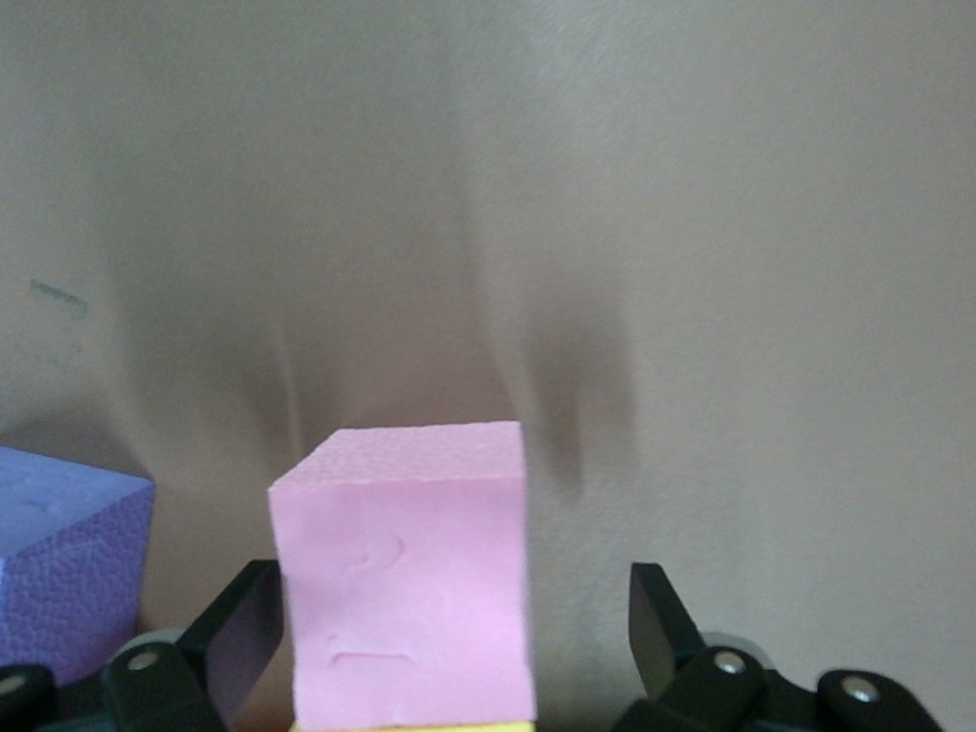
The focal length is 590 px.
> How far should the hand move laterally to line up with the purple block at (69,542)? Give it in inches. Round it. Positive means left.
+4
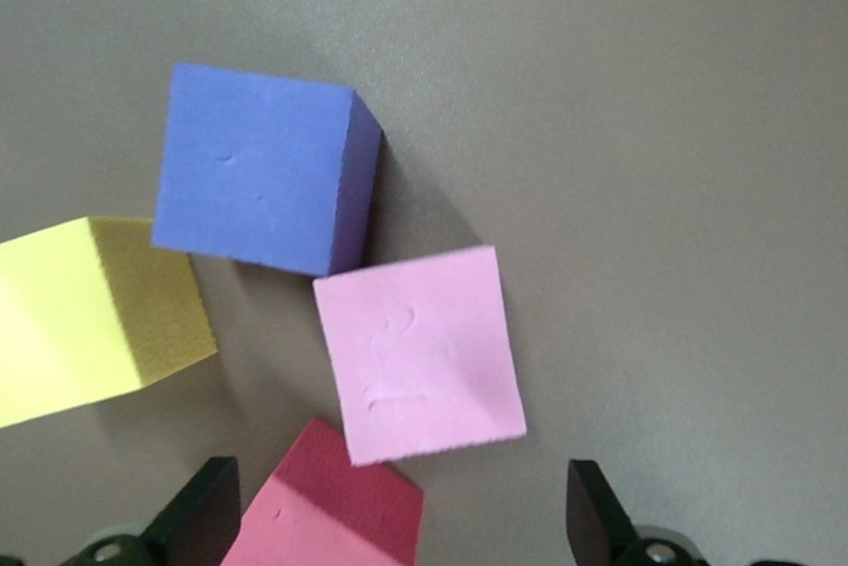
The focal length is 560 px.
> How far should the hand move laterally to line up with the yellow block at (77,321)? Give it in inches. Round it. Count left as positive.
+4
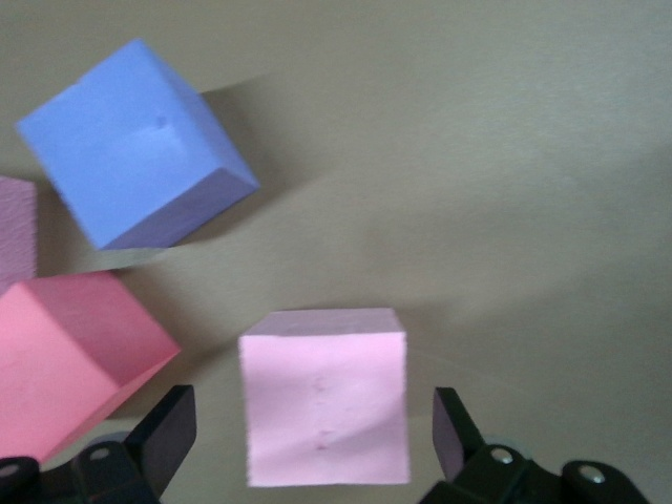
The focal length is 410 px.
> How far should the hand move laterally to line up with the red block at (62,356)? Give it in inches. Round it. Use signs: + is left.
+4
